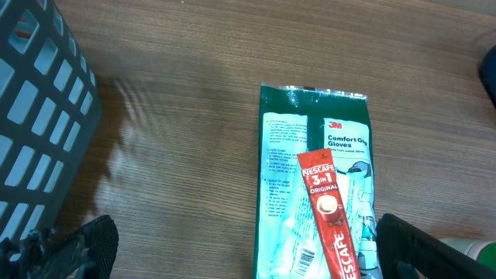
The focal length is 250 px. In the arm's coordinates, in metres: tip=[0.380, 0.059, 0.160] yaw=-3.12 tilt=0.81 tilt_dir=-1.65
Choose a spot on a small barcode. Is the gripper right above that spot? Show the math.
Small barcode: at (307, 260)
Where the gripper would land: (231, 230)
Offset right in the image: about 0.066 m
Offset up in the image: about -0.024 m
Image right, in the arm's axes = (cos(yaw), sin(yaw)) = (cos(-3.12), sin(-3.12)) = (-1.000, -0.022)
Image up, in the arm's axes = (-sin(yaw), cos(yaw)) = (0.022, -1.000)
Move = offset right * image right + offset up * image up = 0.066 * (-1.000, -0.022) + (-0.024) * (0.022, -1.000) = (-0.067, 0.023) m
Goal = tip + move = (0.380, 0.059) + (-0.067, 0.023) = (0.313, 0.082) m
Length of the move = sqrt((-0.067)^2 + 0.023^2) = 0.071 m
Lined up (within 0.02 m)? 0.071 >= 0.02, so no
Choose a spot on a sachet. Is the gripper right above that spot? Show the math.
Sachet: at (329, 209)
Where the gripper would land: (231, 230)
Offset right in the image: about 0.084 m
Offset up in the image: about 0.018 m
Image right, in the arm's axes = (cos(yaw), sin(yaw)) = (cos(-3.12), sin(-3.12)) = (-1.000, -0.022)
Image up, in the arm's axes = (-sin(yaw), cos(yaw)) = (0.022, -1.000)
Move = offset right * image right + offset up * image up = 0.084 * (-1.000, -0.022) + 0.018 * (0.022, -1.000) = (-0.084, -0.020) m
Goal = tip + move = (0.380, 0.059) + (-0.084, -0.020) = (0.296, 0.039) m
Length of the move = sqrt((-0.084)^2 + (-0.020)^2) = 0.086 m
Lined up (within 0.02 m)? 0.086 >= 0.02, so no
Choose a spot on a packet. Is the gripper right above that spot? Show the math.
Packet: at (283, 178)
Where the gripper would land: (231, 230)
Offset right in the image: about 0.052 m
Offset up in the image: about 0.052 m
Image right, in the arm's axes = (cos(yaw), sin(yaw)) = (cos(-3.12), sin(-3.12)) = (-1.000, -0.022)
Image up, in the arm's axes = (-sin(yaw), cos(yaw)) = (0.022, -1.000)
Move = offset right * image right + offset up * image up = 0.052 * (-1.000, -0.022) + 0.052 * (0.022, -1.000) = (-0.051, -0.053) m
Goal = tip + move = (0.380, 0.059) + (-0.051, -0.053) = (0.329, 0.006) m
Length of the move = sqrt((-0.051)^2 + (-0.053)^2) = 0.074 m
Lined up (within 0.02 m)? 0.074 >= 0.02, so no
